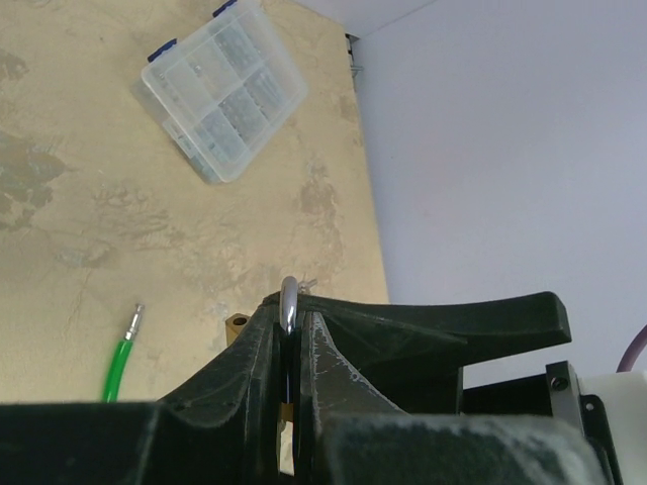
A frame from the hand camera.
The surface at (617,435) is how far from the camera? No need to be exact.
6 in
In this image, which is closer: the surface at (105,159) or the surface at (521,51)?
The surface at (105,159)
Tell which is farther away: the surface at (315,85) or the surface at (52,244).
The surface at (315,85)
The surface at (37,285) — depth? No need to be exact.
13 in
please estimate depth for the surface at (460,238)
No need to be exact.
28 in
